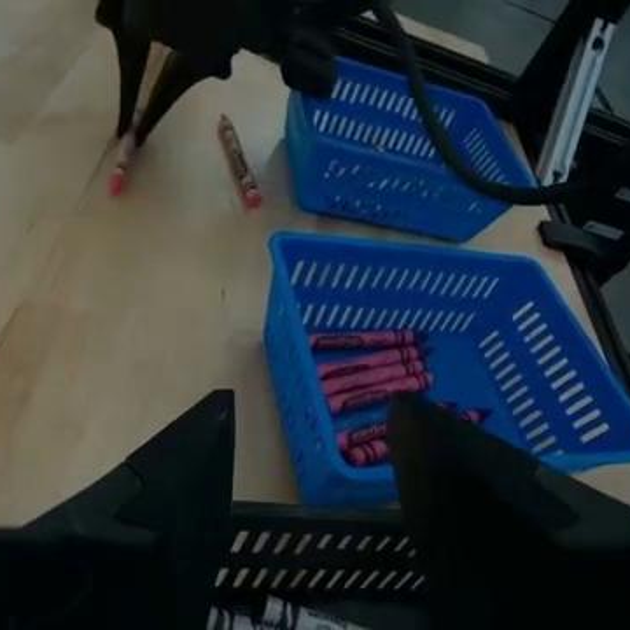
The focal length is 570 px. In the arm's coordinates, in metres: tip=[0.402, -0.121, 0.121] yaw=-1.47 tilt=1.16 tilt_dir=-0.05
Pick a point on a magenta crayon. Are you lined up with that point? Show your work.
Magenta crayon: pixel (356, 399)
Spot straight below the gripper: (180, 617)
Error right in the image ~ 0.069 m
Error up in the image ~ 0.098 m
Image right, in the arm's axes = (cos(yaw), sin(yaw)) = (cos(-1.47), sin(-1.47)) = (0.101, -0.995)
Image up, in the arm's axes = (-sin(yaw), cos(yaw)) = (0.995, 0.101)
Move = error right * image right + error up * image up = 0.069 * (0.101, -0.995) + 0.098 * (0.995, 0.101) = (0.104, -0.059) m
Target = tip + move = (0.402, -0.121) + (0.104, -0.059) = (0.506, -0.180) m
Length of the move = sqrt(0.104**2 + (-0.059)**2) = 0.120 m
Lined up (within 0.02 m)? 0.120 >= 0.02, so no
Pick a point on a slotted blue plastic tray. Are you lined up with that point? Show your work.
Slotted blue plastic tray: pixel (515, 361)
Spot straight below the gripper: (180, 617)
Error right in the image ~ 0.158 m
Error up in the image ~ 0.132 m
Image right, in the arm's axes = (cos(yaw), sin(yaw)) = (cos(-1.47), sin(-1.47)) = (0.101, -0.995)
Image up, in the arm's axes = (-sin(yaw), cos(yaw)) = (0.995, 0.101)
Move = error right * image right + error up * image up = 0.158 * (0.101, -0.995) + 0.132 * (0.995, 0.101) = (0.147, -0.144) m
Target = tip + move = (0.402, -0.121) + (0.147, -0.144) = (0.549, -0.265) m
Length of the move = sqrt(0.147**2 + (-0.144)**2) = 0.206 m
Lined up (within 0.02 m)? 0.206 >= 0.02, so no
